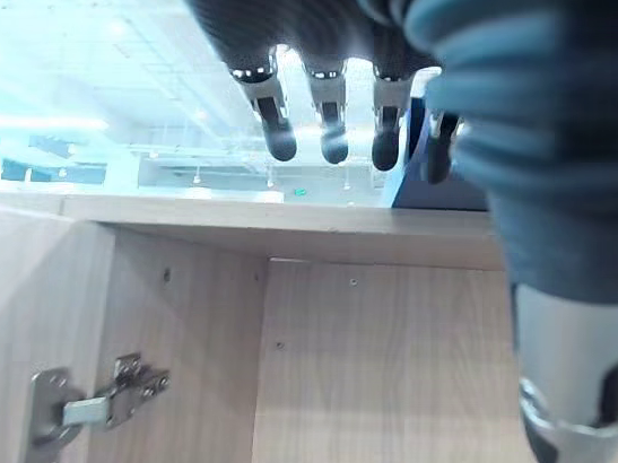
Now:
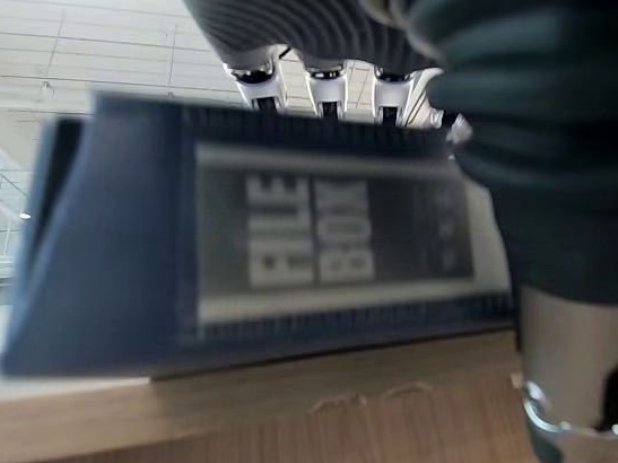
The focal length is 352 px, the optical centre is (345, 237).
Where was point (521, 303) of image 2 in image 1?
on the gripper
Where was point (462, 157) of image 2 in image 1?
on the gripper
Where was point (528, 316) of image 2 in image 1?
on the gripper
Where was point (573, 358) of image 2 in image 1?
on the gripper
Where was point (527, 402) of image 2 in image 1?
on the gripper
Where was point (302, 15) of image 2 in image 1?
on the gripper
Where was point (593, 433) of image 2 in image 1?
on the gripper
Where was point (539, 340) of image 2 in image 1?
on the gripper
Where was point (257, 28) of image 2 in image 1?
on the gripper
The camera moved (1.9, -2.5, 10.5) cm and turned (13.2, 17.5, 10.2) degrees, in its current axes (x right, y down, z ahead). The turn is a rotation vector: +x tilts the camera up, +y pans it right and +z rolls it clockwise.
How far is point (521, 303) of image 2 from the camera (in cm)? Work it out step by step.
In image 1: it moves with the camera, so can't triangulate
Depth by eye ≈ 7.3 cm
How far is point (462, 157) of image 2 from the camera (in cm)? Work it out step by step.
In image 1: it moves with the camera, so can't triangulate
Depth by eye ≈ 6.6 cm
